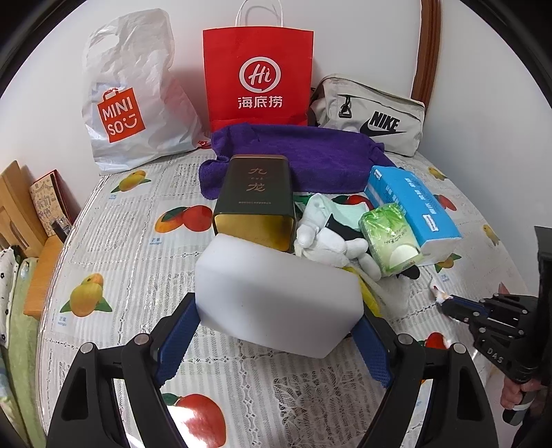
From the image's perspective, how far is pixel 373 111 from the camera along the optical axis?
41.3cm

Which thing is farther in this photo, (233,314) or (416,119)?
(416,119)

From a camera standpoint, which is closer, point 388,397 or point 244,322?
point 388,397

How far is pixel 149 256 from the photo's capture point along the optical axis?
0.741ft

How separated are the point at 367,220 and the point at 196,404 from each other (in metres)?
0.25

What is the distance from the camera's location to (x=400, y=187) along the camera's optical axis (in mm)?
250

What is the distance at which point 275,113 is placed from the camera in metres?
0.41

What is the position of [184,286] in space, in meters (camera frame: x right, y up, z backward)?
(-0.092, -0.050, -0.205)

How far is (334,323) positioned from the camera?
0.09 metres

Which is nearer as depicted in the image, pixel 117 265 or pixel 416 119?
pixel 117 265

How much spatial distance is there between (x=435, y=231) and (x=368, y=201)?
0.441 feet

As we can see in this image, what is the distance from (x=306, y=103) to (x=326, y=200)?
290 mm

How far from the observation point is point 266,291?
0.09 meters

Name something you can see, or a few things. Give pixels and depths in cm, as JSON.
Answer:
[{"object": "purple towel", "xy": [304, 152], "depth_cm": 40.7}, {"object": "grey Nike bag", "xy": [373, 117], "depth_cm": 41.8}, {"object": "white Miniso bag", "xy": [131, 103], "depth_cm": 24.6}, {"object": "white foam block", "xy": [276, 293], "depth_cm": 8.9}, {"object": "dark tin", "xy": [255, 193], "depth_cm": 20.9}, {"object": "fruit-print tablecloth", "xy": [121, 241], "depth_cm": 23.7}]

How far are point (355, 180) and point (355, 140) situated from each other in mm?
206

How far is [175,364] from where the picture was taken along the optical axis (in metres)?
0.07

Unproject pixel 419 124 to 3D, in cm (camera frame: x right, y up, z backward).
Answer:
(42.0, 32.9, -43.1)

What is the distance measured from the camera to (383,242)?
0.670ft
